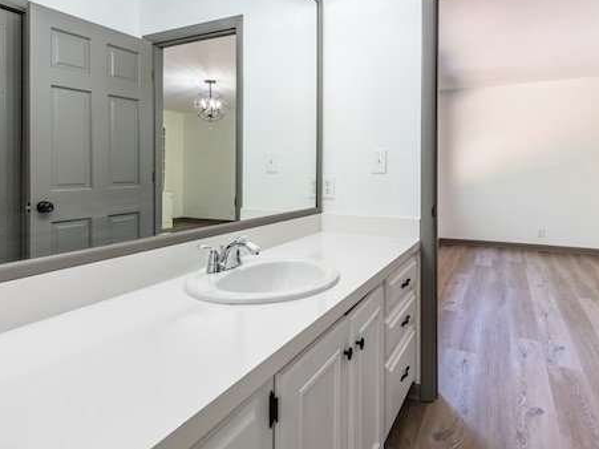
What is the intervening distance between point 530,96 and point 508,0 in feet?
9.47

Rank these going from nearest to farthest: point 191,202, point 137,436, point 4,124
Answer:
point 137,436
point 4,124
point 191,202

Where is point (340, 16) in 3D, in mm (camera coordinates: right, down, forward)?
(209, -1061, 2010)

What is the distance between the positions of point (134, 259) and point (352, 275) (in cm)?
61

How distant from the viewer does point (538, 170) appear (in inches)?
214

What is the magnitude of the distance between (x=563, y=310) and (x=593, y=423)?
168cm

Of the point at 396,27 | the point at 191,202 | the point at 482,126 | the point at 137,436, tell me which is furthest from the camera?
the point at 482,126

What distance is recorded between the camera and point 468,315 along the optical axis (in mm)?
3152

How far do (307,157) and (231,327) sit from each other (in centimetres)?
136

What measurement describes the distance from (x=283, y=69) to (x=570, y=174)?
492 centimetres

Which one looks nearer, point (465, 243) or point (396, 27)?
point (396, 27)

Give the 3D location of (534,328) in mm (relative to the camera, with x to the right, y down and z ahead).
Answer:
(1634, 719, 2889)

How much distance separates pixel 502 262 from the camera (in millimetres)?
4934

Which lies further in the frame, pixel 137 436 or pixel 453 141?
pixel 453 141

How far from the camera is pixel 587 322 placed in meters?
3.02

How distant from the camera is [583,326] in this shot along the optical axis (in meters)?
2.94

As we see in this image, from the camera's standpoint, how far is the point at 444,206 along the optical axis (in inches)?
241

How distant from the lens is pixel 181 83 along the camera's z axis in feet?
4.31

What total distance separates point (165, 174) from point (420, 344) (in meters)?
1.40

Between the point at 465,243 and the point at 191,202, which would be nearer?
the point at 191,202

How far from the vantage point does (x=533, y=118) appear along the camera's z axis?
17.7 ft

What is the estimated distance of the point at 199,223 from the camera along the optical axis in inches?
53.7

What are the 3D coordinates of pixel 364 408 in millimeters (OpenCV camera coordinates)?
(191, 539, 1228)
